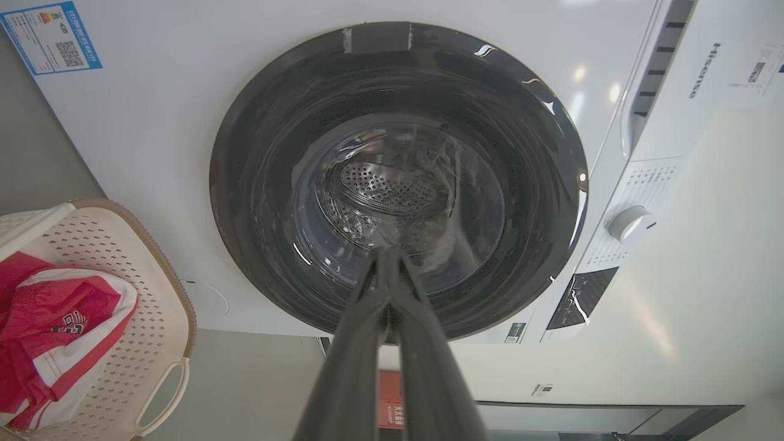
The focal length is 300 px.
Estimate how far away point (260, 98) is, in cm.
33.3
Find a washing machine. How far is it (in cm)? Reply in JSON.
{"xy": [306, 130], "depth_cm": 36.8}
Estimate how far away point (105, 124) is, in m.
0.39
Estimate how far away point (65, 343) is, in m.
0.33
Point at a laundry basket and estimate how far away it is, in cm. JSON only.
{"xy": [86, 233], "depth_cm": 36.8}
